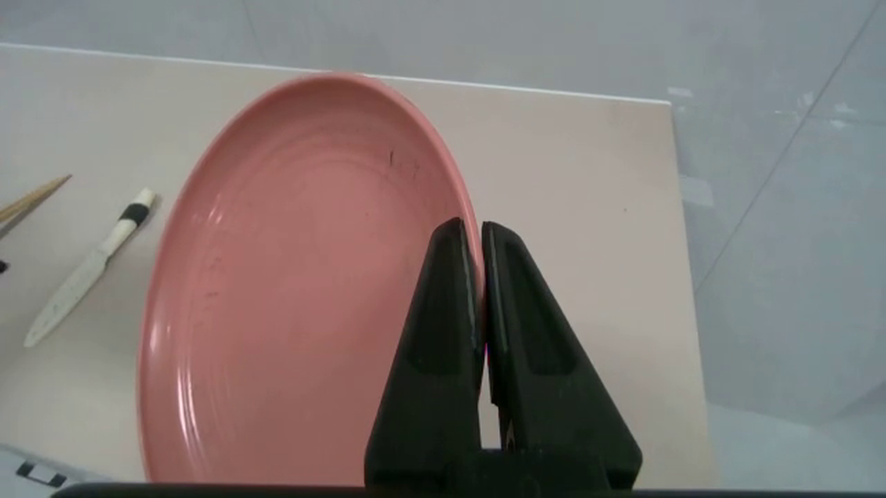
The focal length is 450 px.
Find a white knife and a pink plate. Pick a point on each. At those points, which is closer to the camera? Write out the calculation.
White knife: at (72, 291), depth ≈ 44.8 cm
Pink plate: at (324, 187), depth ≈ 17.0 cm
Compare the depths: 17.0 < 44.8
Closer to the camera: pink plate
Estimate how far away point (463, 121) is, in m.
0.604
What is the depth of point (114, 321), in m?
0.424
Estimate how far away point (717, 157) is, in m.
0.621
